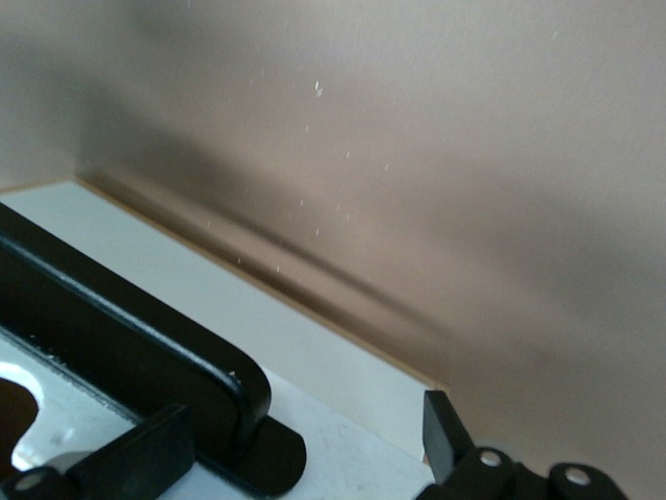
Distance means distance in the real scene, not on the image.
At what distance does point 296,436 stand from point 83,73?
11.56 inches

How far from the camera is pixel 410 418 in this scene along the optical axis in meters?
0.24

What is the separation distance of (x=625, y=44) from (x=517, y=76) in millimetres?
47

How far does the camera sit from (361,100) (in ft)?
0.77

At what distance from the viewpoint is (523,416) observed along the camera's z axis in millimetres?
274

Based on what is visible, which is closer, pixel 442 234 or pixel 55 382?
pixel 55 382

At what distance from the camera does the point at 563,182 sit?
216 mm

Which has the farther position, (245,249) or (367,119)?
(245,249)

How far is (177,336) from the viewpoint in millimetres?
128

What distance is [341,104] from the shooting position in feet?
0.78

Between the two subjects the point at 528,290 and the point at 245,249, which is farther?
the point at 245,249

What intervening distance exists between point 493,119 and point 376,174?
0.236 feet

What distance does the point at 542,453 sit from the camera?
280 mm

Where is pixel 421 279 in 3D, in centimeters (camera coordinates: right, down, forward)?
(5.6, 1.8, 26.2)

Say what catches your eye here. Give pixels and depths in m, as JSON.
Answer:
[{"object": "bar", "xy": [126, 333], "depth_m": 0.139}]

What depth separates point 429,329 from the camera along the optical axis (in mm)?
273

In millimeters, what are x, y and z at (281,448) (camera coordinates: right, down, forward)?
(-20, 72, 146)

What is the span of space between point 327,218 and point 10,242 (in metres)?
0.17
